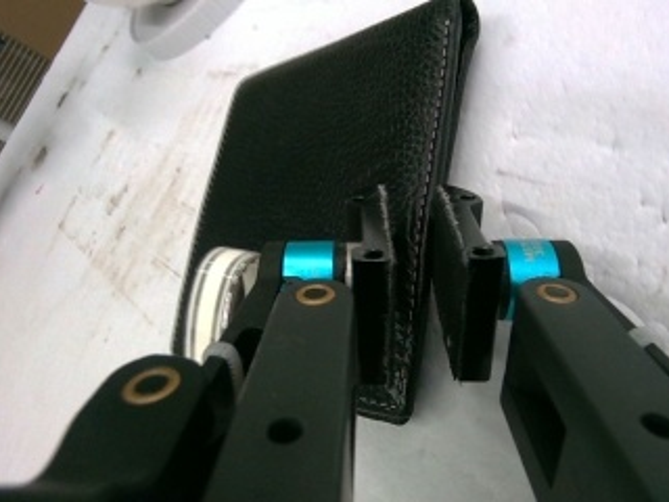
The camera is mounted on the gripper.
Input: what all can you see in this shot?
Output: A black stitched leather wallet between the gripper's jaws, a roll of whitish tape beside it, and part of a round white object at the top, all on a scuffed white surface.
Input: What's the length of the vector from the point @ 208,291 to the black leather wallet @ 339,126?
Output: Somewhere around 6.3 centimeters.
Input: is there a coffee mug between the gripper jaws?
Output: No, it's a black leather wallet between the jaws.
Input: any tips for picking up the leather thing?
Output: Pinch it gently by the stitched edge.
